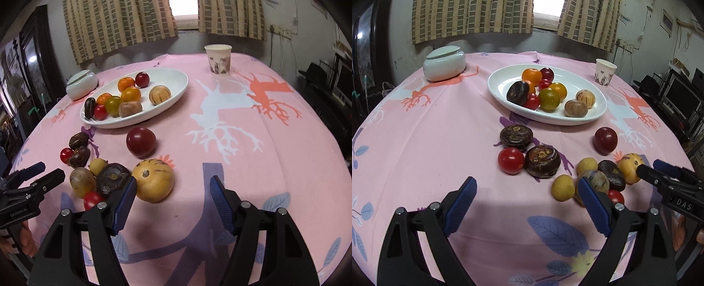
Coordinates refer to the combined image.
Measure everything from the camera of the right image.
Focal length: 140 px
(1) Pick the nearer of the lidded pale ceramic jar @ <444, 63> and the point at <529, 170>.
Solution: point at <529, 170>
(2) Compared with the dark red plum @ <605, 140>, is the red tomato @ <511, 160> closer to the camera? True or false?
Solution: true
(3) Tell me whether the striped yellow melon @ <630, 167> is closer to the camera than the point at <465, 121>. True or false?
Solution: true
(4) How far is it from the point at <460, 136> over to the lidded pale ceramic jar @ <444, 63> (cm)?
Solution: 25.1
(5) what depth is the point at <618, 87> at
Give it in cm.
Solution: 40.8
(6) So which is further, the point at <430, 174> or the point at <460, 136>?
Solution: point at <460, 136>
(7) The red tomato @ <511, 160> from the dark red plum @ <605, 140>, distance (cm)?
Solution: 13.6
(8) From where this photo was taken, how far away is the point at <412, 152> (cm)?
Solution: 15.0
